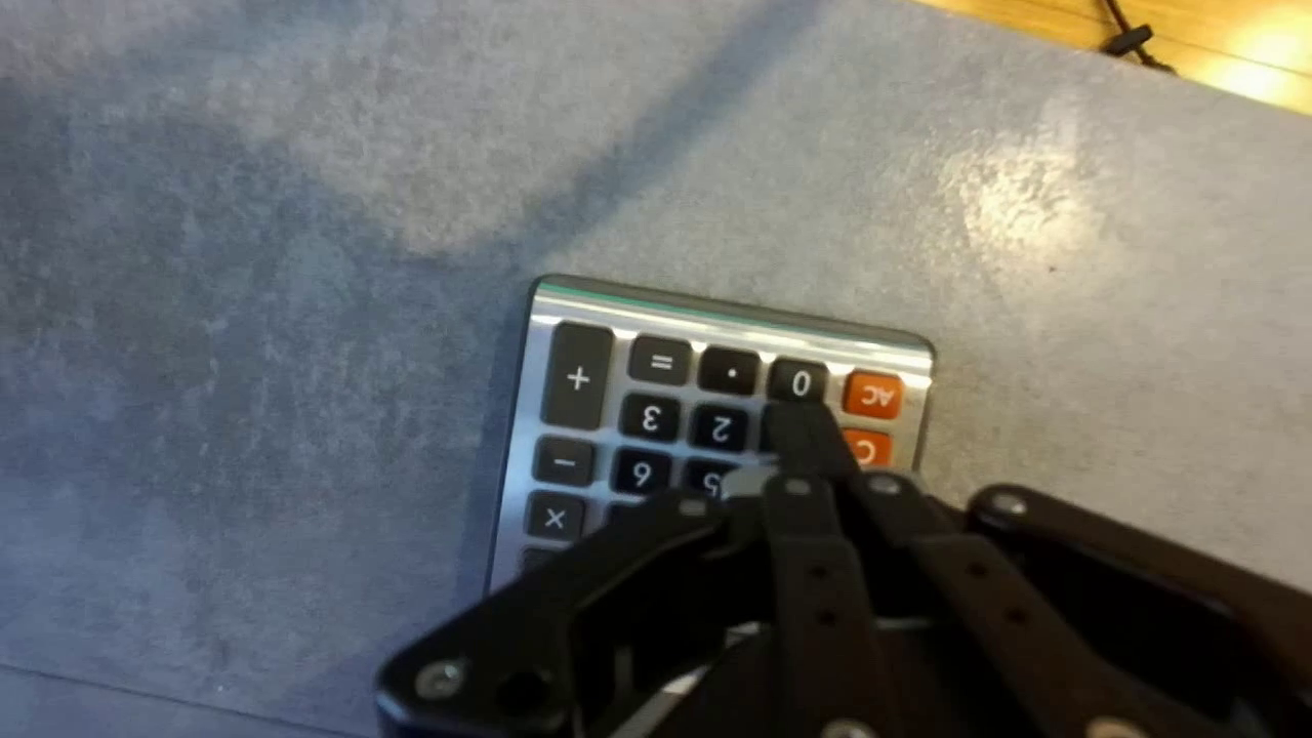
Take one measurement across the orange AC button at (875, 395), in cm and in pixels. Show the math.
True size: about 1.4 cm
Edges: (846, 392), (901, 398)
Apparent size = sqrt((901 - 846)^2 + (398 - 392)^2) = 55 px
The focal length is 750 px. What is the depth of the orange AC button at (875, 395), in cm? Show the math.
Depth = focal length * true size / apparent size = 750 * 1.4 / 55 = 19.1 cm
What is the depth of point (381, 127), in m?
0.183
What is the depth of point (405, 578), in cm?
20.1
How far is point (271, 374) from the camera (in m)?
0.191
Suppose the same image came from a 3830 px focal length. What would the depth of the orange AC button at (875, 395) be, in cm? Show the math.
Depth = focal length * true size / apparent size = 3830 * 1.4 / 55 = 97.5 cm
